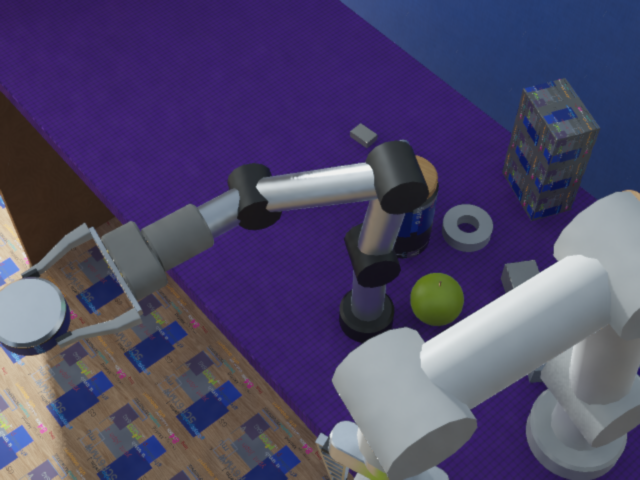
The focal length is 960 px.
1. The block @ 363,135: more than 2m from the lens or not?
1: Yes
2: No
2
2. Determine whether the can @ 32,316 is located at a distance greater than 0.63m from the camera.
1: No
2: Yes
2
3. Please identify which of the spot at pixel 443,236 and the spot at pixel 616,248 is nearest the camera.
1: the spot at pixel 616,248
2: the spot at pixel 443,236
1
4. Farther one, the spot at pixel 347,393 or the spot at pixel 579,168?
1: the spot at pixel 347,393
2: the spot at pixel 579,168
2
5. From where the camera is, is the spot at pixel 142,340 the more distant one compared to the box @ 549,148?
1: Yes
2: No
1
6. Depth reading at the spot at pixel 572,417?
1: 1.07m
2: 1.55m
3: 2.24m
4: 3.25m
1
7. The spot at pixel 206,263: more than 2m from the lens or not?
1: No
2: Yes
1
